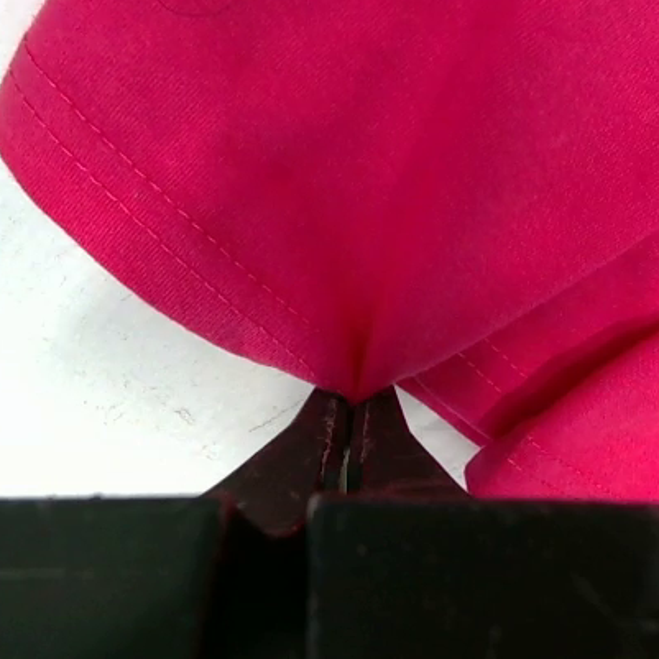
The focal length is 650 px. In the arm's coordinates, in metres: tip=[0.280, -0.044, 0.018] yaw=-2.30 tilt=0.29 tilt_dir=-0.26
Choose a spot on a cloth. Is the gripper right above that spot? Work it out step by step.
Cloth: pixel (572, 181)
Spot straight below the gripper: (363, 380)
Offset right in the image ≈ 0.038 m
Offset up in the image ≈ 0.054 m
Image right, in the arm's axes = (cos(yaw), sin(yaw)) = (cos(-2.30), sin(-2.30)) = (-0.666, -0.746)
Image up, in the arm's axes = (-sin(yaw), cos(yaw)) = (0.746, -0.666)
Move = offset right × image right + offset up × image up = 0.038 × (-0.666, -0.746) + 0.054 × (0.746, -0.666) = (0.015, -0.064) m
Goal = tip + move = (0.280, -0.044) + (0.015, -0.064) = (0.295, -0.108) m
Length of the move = √(0.015² + (-0.064)²) = 0.066 m
Lined up (within 0.02 m)? 0.066 ≥ 0.02, so no
